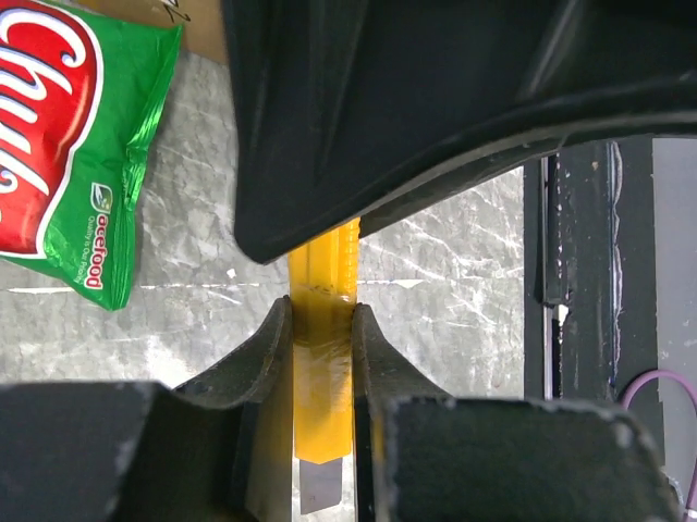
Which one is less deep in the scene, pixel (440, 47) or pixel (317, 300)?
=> pixel (440, 47)
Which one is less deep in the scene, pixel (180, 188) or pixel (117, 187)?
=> pixel (117, 187)
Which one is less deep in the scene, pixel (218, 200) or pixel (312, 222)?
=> pixel (312, 222)
